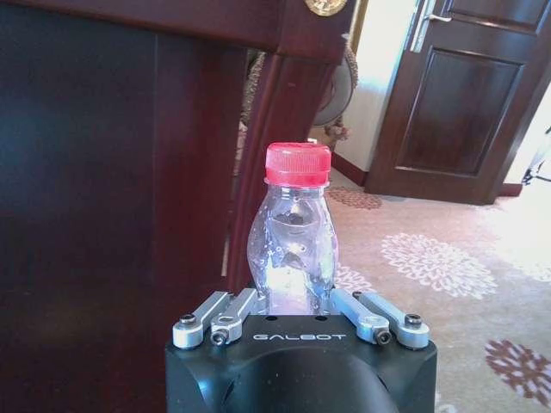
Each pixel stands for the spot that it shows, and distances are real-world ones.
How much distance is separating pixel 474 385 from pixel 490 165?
4.997 feet

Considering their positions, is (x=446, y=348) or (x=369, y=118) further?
(x=369, y=118)

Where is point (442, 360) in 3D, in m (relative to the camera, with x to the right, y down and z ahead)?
(0.444, 0.398, 0.872)

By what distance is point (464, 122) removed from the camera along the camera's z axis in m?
1.81

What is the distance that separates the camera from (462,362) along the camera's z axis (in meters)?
0.89

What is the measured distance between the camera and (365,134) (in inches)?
79.21

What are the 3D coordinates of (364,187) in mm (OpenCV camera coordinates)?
(545, -127, 1982)

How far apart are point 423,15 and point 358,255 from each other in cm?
119.5

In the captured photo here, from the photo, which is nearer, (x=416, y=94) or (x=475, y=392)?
(x=475, y=392)

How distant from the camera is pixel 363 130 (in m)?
2.02

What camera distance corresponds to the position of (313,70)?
33.5 centimetres

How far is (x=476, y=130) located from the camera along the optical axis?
1.84 meters

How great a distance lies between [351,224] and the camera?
152.8cm

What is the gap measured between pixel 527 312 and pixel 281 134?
47.89 inches

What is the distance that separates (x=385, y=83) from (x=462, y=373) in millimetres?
1489

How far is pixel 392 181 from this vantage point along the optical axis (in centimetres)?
191.9
